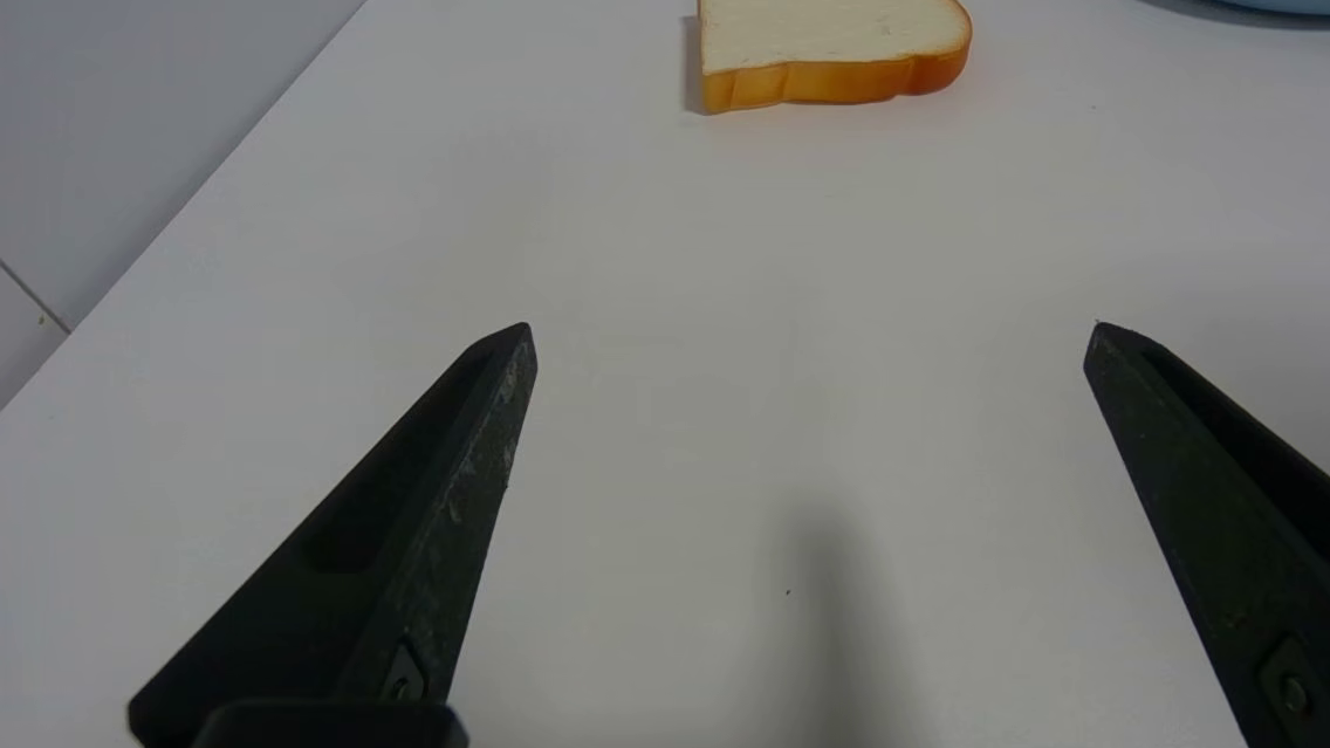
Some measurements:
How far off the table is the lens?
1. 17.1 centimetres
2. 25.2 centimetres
1
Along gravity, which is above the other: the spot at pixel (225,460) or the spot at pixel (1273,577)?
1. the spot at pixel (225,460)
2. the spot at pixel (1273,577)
2
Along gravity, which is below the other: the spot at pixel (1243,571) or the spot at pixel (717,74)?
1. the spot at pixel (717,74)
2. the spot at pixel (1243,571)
1
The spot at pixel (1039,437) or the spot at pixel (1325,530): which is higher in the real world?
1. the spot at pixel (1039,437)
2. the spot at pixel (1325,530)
2
